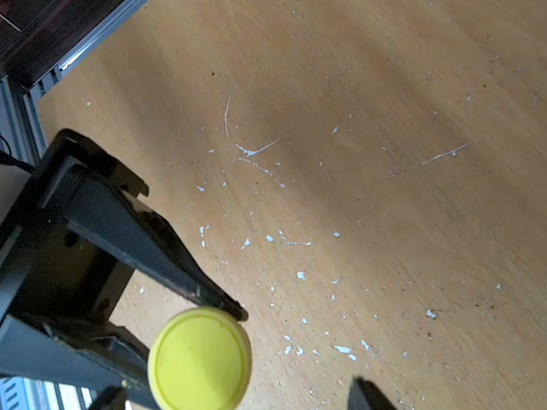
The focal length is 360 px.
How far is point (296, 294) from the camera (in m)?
0.364
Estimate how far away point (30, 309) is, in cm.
14.6
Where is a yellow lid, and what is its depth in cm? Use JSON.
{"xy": [202, 346], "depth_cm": 11.7}
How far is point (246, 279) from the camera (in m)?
0.388
